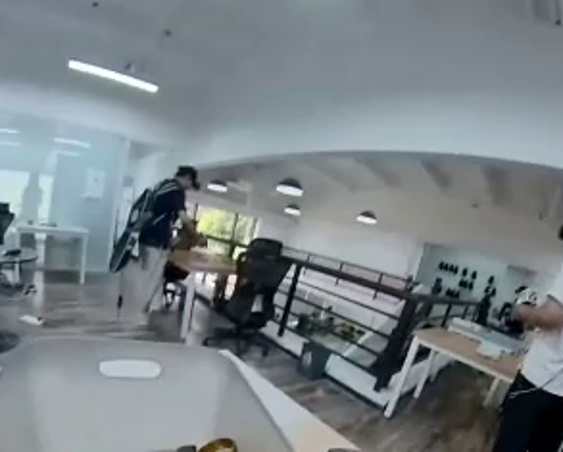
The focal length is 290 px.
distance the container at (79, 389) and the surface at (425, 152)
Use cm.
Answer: 321.1
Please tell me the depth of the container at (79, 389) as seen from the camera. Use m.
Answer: 0.254
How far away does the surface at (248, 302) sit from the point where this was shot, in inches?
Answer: 108.4
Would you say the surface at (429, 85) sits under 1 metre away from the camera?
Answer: no
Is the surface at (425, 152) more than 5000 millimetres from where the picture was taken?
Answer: no
